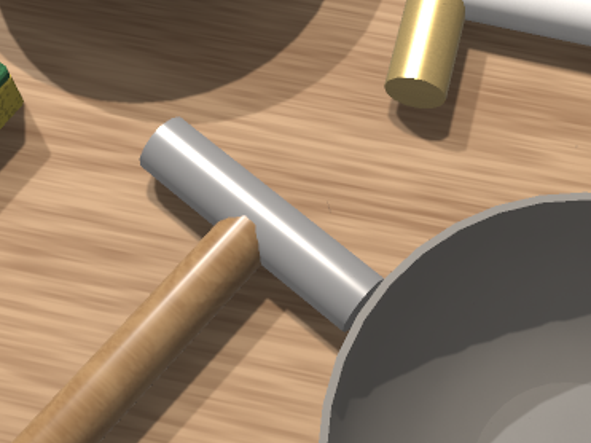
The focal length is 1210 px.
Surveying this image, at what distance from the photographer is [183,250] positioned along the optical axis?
1.650 feet

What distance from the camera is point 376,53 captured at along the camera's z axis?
0.534 m

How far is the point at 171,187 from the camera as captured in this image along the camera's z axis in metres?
0.496

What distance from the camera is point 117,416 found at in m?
0.462

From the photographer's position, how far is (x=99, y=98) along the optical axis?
1.737 feet

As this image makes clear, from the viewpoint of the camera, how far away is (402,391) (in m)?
0.456
